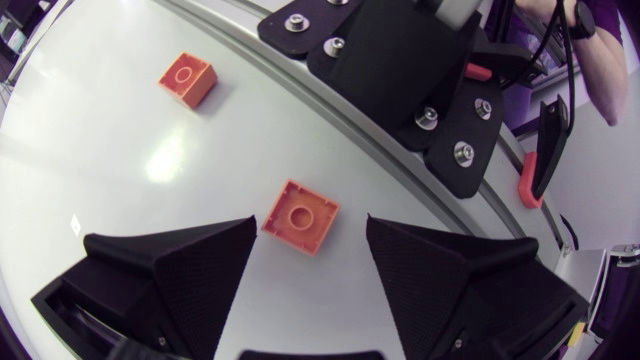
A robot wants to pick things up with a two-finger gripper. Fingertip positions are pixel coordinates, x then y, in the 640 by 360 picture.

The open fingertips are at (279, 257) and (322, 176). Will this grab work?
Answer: Yes

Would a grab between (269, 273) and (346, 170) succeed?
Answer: Yes

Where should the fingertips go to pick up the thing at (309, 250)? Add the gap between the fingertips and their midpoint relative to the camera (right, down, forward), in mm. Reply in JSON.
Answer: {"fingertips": [[259, 196], [340, 237]], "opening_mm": 54, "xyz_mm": [-6, 32, 132]}

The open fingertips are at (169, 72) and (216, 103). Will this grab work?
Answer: Yes

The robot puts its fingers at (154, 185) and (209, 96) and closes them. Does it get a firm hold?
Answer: No

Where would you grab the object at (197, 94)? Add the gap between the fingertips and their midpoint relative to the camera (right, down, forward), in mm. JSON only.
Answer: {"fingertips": [[155, 120], [209, 47]], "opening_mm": 74, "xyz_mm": [-100, -64, 148]}

